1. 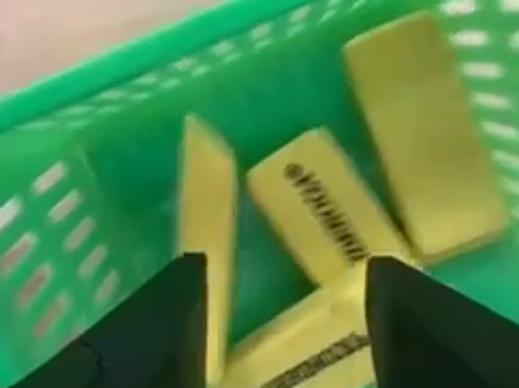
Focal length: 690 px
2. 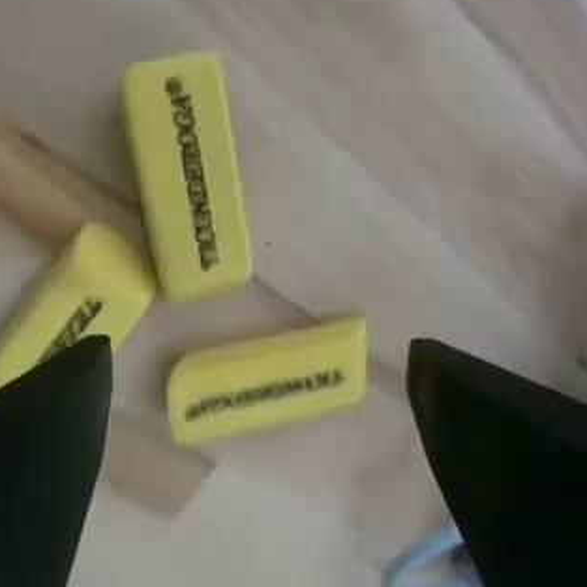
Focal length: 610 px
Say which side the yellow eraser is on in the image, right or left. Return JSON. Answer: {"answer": "left"}
